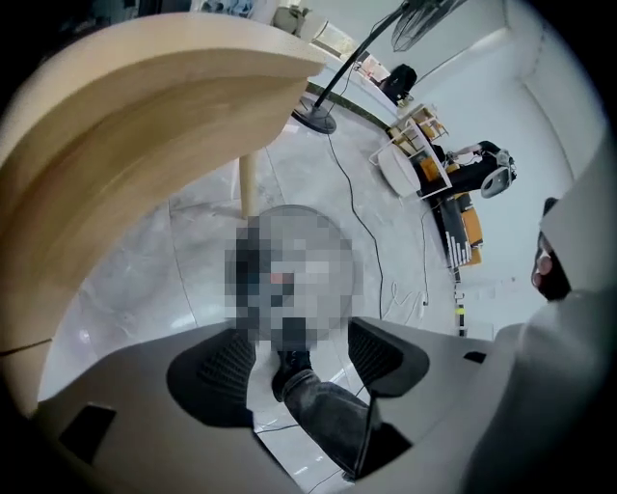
| more remote of point column 350, row 155 and point column 412, row 139 | point column 412, row 139 |
| depth reading for point column 433, row 292 (millimeters) | 1158 |
| depth to point column 418, row 226 (millimeters) | 1243 |
| point column 350, row 366 ↔ point column 418, row 226 distance (millimeters) | 1404 |
| point column 377, row 200 or point column 332, row 337 in front | point column 332, row 337 |
| d(point column 433, row 292, point column 332, row 337) (millimeters) | 1355 |
